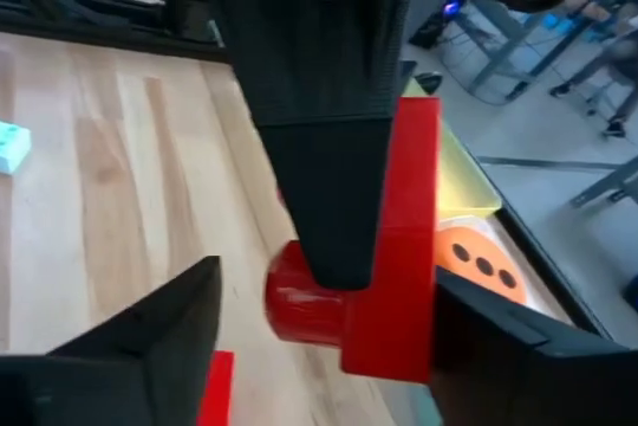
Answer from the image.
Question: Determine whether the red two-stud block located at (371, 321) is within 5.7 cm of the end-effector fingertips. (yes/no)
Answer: Yes

